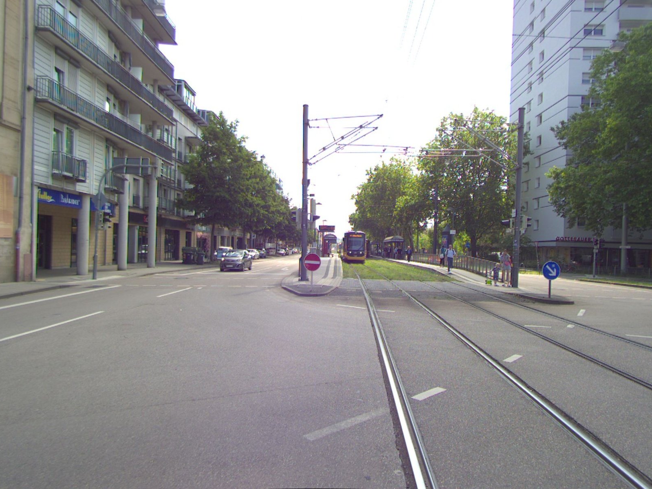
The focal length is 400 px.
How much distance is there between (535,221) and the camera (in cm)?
5465

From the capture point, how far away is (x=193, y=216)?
42256mm

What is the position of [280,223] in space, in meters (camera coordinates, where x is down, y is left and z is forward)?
(-3.50, 7.64, 68.05)

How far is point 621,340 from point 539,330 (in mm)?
1281

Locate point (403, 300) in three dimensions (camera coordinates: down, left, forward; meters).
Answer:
(1.59, -2.32, 12.02)

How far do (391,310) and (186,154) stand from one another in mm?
29776

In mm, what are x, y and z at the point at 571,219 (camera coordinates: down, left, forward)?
(-2606, -26667, 44074)

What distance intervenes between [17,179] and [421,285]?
16402 mm

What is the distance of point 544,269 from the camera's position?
13385mm

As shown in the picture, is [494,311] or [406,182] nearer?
[494,311]

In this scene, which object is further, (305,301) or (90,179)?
(90,179)

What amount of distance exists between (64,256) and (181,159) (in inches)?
803

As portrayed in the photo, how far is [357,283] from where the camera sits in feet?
56.4

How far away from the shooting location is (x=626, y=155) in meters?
33.0

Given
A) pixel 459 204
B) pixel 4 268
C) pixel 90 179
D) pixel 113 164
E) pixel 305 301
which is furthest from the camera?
pixel 459 204

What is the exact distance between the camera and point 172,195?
40.0m

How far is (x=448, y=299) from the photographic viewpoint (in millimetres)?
12408

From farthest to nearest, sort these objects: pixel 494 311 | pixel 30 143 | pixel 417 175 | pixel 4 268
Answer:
pixel 417 175, pixel 30 143, pixel 4 268, pixel 494 311

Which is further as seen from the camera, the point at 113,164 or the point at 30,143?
the point at 113,164

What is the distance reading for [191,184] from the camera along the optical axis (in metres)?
38.1

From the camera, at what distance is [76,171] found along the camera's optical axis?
1894 cm

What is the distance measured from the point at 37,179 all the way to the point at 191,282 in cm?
748

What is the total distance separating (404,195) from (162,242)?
37.0m
